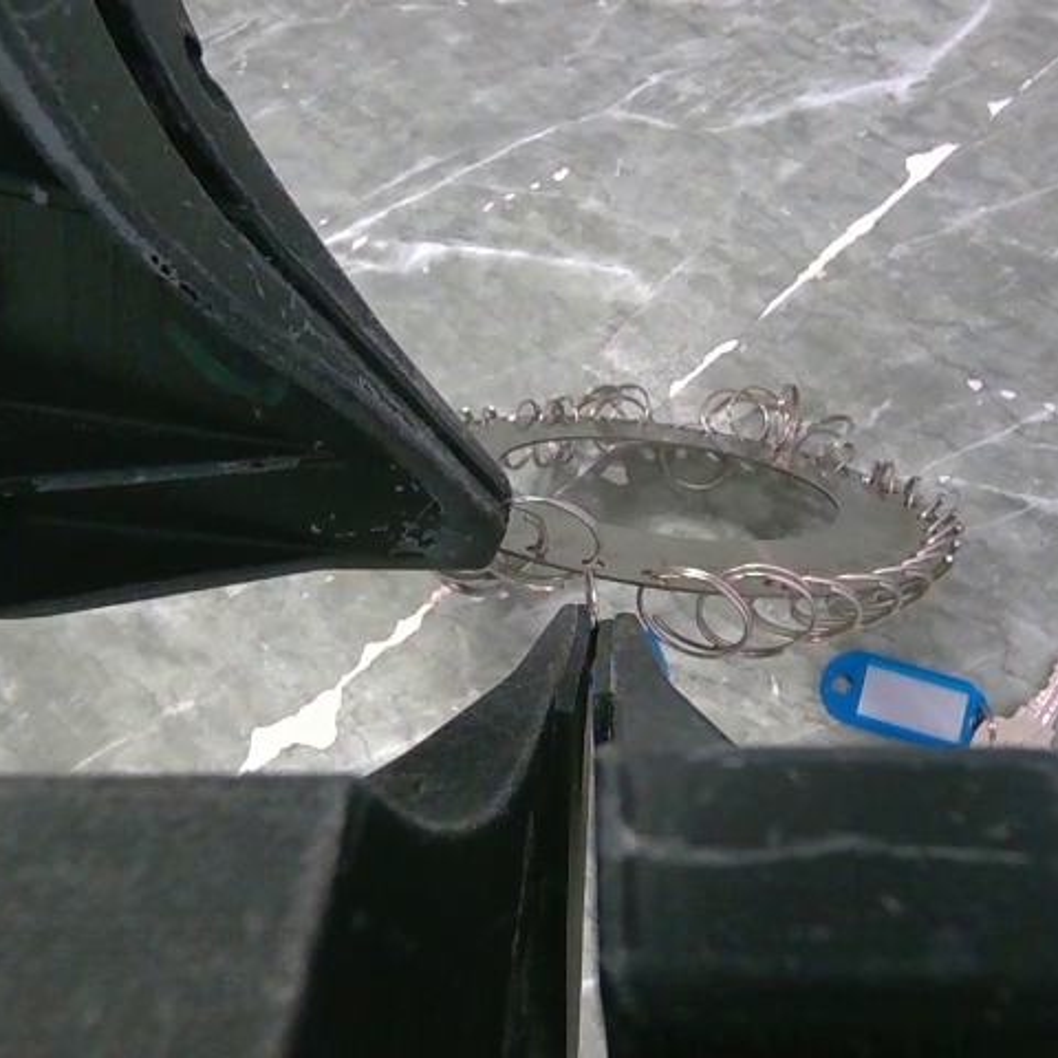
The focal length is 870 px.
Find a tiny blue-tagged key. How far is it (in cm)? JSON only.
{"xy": [884, 695], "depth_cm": 25.3}
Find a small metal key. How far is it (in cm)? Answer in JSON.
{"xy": [1026, 728], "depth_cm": 24.4}
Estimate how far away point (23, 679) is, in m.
0.29
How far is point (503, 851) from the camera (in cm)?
4.5
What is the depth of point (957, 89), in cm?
32.4
